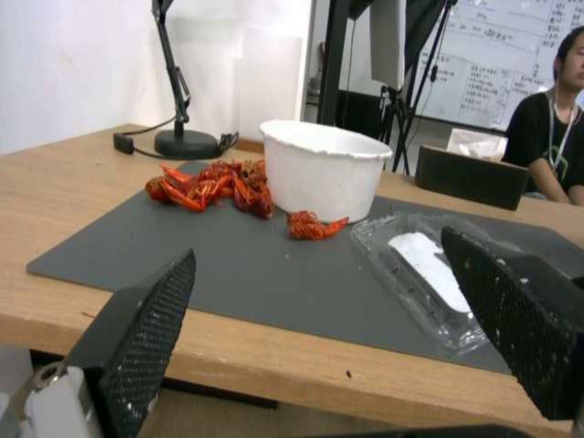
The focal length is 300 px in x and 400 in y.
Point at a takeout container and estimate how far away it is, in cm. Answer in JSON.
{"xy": [323, 169], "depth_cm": 42.2}
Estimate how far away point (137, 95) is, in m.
0.826
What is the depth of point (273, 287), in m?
0.313
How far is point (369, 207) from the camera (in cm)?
49.6
